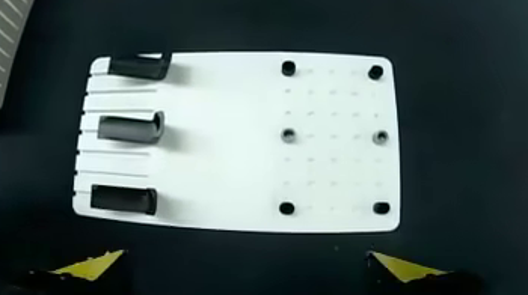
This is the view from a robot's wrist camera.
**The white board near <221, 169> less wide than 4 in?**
No.

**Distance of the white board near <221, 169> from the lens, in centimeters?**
I'd estimate 26.6 cm.

